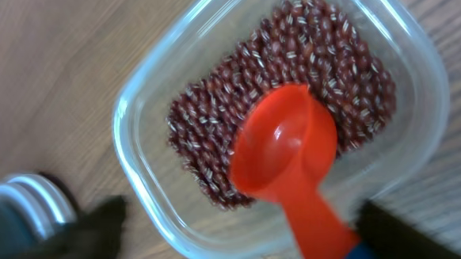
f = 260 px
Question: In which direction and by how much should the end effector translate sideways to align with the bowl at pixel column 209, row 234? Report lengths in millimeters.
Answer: left: 31 millimeters

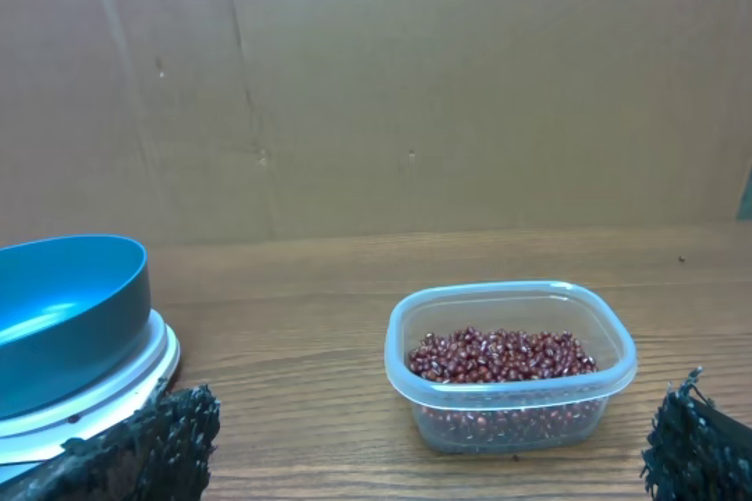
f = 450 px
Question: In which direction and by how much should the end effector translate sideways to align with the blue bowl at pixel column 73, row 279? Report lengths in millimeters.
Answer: left: 316 millimeters

